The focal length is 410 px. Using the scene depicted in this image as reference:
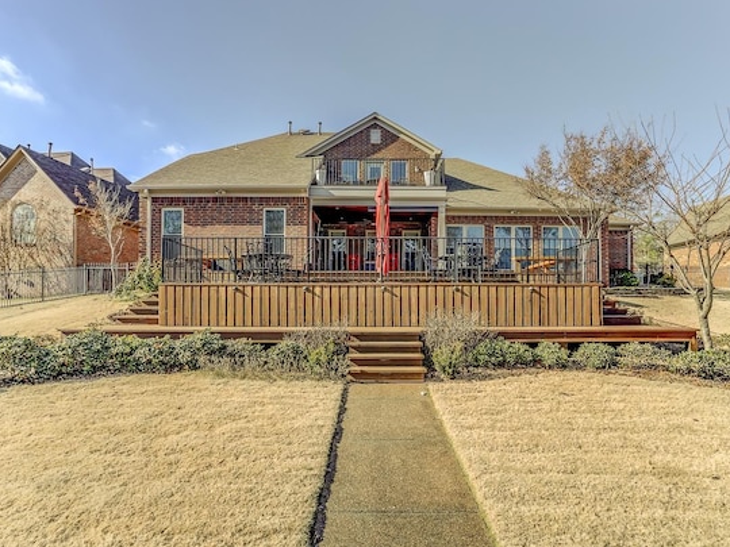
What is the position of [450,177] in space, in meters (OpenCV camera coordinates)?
(3.88, -4.34, 18.38)

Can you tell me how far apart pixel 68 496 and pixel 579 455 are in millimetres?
4121

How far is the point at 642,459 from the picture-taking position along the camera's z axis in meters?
3.53

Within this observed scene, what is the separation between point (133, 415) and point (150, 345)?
221 cm

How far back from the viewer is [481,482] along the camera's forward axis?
3.15 m

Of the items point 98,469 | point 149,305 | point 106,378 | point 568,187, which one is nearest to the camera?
point 98,469

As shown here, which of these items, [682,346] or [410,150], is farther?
[410,150]

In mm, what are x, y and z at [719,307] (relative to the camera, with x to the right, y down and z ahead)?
(11058, 1050, 12595)

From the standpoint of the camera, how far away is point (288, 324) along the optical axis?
24.9 feet

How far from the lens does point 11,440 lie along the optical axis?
3950 millimetres

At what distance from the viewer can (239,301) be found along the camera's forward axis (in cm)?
765

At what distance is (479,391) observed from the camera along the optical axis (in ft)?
18.0

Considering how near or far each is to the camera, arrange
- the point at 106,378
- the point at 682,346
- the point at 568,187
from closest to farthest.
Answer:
the point at 106,378, the point at 682,346, the point at 568,187

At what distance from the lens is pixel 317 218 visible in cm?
1513

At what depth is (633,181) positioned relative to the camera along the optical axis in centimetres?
1121

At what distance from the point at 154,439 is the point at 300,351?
283 centimetres

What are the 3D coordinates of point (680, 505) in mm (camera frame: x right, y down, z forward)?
(2223, 1637, 2843)

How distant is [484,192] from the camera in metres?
16.8

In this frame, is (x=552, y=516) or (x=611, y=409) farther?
(x=611, y=409)

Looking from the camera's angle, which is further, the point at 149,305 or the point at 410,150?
the point at 410,150

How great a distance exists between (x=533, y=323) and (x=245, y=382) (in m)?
5.13

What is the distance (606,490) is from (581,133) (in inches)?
568

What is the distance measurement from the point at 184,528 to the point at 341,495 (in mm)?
1095
